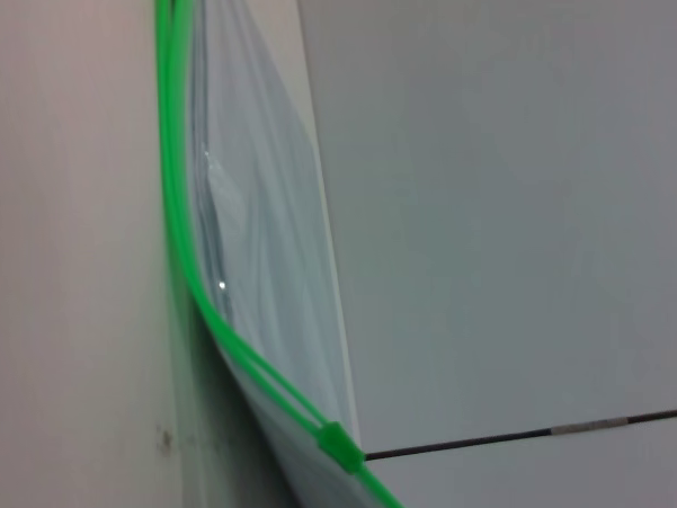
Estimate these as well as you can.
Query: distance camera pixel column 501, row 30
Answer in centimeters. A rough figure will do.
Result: Somewhere near 49 cm.
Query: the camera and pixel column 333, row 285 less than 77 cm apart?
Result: Yep.
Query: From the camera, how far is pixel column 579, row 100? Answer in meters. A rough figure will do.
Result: I'd estimate 0.46 m.
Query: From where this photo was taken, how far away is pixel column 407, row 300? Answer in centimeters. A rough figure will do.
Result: I'd estimate 45 cm.
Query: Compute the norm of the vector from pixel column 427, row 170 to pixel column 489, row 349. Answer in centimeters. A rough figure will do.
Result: Somewhere around 13 cm.
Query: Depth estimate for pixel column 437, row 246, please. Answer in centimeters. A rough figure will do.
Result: It's 46 cm away.
